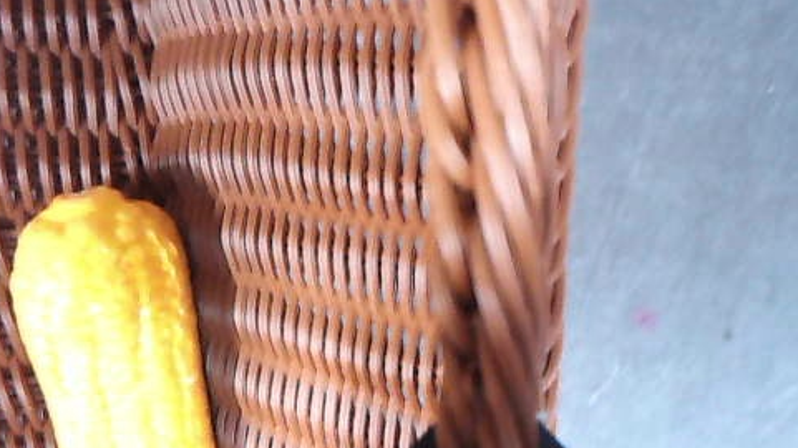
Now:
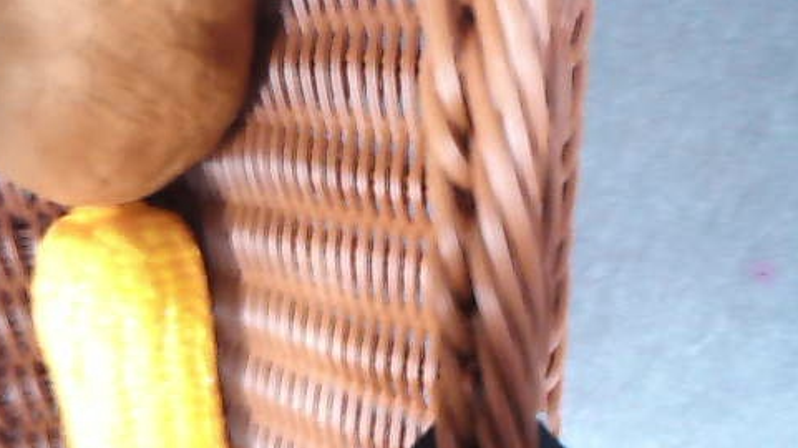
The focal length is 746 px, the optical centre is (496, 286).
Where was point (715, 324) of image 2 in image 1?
[609, 372]
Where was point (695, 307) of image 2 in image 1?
[589, 358]
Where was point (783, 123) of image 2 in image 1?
[645, 177]
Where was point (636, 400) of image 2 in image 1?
out of view
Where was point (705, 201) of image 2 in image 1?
[584, 257]
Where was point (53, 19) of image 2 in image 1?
out of view
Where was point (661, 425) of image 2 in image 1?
out of view
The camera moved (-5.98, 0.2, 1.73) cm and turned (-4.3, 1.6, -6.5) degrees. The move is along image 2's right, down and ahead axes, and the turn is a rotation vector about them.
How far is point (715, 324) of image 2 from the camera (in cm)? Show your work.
Match in image 1: (609, 372)
Lens distortion: small
Corrected for the turn = (609, 372) rotated by (4.3, -1.6, 6.5) degrees = (580, 326)
Parallax in x = 580 − 715 = -135 px
Pixels from centre = 580 − 496 = 84 px
Depth = (focal length × move right − pixels from centre × move ahead) / parallax = (746 × (-5.98) − 84 × 1.73) / (-135) = (-4461.08 − 145.32) / (-135) = -4606.4 / (-135) = 34.1 cm
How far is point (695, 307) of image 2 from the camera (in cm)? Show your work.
Match in image 1: (589, 358)
Lens distortion: small
Corrected for the turn = (589, 358) rotated by (4.3, -1.6, 6.5) degrees = (562, 311)
Parallax in x = 562 − 695 = -133 px
Pixels from centre = 562 − 496 = 66 px
Depth = (focal length × move right − pixels from centre × move ahead) / parallax = (746 × (-5.98) − 66 × 1.73) / (-133) = (-4461.08 − 114.18) / (-133) = -4575.26 / (-133) = 34.4 cm
